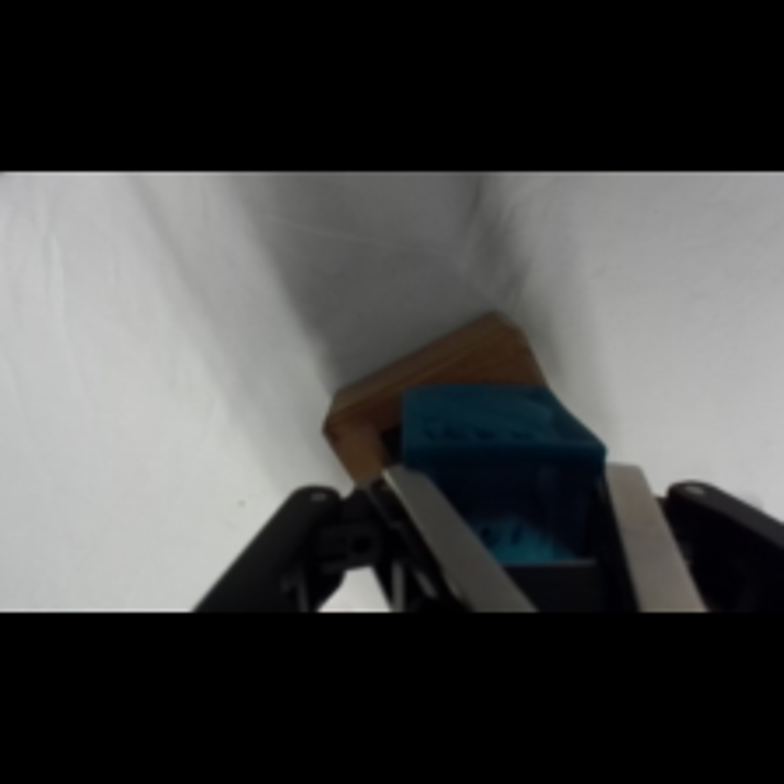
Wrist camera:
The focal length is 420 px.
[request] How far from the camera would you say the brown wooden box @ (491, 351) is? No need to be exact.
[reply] 156mm
